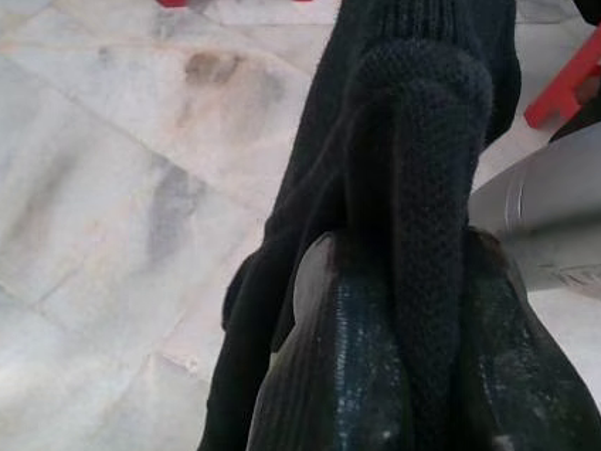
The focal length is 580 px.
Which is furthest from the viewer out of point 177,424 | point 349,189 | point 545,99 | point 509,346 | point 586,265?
point 545,99

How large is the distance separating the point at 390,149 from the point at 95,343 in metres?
0.881

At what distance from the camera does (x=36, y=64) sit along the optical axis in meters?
1.107

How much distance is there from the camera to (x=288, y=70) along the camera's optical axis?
1.123 meters

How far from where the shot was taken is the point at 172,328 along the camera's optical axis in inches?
34.89

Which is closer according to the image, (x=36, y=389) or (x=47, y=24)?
(x=36, y=389)

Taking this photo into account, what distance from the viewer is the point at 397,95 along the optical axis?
0.221 ft

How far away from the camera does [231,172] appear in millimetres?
1014

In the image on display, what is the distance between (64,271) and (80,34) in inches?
19.49

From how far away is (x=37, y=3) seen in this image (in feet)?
3.853

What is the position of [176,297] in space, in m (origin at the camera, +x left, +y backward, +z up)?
(0.189, -0.908, -0.110)

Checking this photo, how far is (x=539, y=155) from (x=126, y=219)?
736mm

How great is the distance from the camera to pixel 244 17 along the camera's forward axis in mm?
1184

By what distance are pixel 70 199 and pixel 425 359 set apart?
1001mm

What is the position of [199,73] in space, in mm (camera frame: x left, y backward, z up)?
(191, -1112, 291)

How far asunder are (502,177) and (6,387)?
753mm

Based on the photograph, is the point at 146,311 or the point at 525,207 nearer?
the point at 525,207

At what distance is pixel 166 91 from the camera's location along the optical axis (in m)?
1.088

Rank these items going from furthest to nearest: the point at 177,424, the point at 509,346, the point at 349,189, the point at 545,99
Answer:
the point at 545,99
the point at 177,424
the point at 349,189
the point at 509,346

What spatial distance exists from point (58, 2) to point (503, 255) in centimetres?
129.7

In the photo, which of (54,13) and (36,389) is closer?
(36,389)

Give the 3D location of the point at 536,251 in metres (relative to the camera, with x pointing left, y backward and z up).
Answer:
(-0.161, -0.375, -0.018)

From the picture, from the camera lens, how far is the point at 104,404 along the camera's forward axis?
0.836 meters
